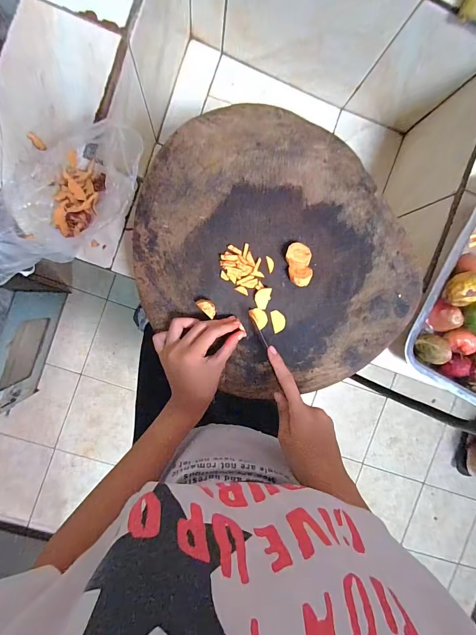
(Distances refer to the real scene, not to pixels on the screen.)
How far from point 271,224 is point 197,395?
0.231 meters

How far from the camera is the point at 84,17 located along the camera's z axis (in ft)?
1.377

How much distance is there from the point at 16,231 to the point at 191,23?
0.603 meters

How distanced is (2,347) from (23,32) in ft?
2.400

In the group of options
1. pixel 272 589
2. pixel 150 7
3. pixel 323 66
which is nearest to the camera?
pixel 272 589

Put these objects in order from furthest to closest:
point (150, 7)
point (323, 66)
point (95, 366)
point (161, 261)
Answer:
point (95, 366) > point (323, 66) > point (150, 7) > point (161, 261)

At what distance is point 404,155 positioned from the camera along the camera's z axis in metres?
0.733

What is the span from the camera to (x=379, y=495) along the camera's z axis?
1.419 metres

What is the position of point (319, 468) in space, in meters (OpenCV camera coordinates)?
(0.082, 0.153, 0.324)

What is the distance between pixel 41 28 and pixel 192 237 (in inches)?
13.49

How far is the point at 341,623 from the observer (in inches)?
7.01

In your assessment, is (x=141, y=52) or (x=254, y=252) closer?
(x=254, y=252)

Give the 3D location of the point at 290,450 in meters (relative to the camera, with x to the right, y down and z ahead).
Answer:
(0.056, 0.141, 0.339)

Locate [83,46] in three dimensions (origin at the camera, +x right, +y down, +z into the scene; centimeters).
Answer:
(-20.4, -35.7, 42.1)

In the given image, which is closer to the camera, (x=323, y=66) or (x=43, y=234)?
(x=43, y=234)

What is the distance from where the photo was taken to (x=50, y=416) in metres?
1.216

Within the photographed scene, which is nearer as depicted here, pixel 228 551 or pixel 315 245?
pixel 228 551

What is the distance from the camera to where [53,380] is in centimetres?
120.8

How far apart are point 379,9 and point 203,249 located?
511mm

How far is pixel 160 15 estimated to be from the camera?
1.651 feet

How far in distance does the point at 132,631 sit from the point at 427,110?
920 mm

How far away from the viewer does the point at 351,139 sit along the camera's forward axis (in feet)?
2.502

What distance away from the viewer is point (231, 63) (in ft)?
2.376
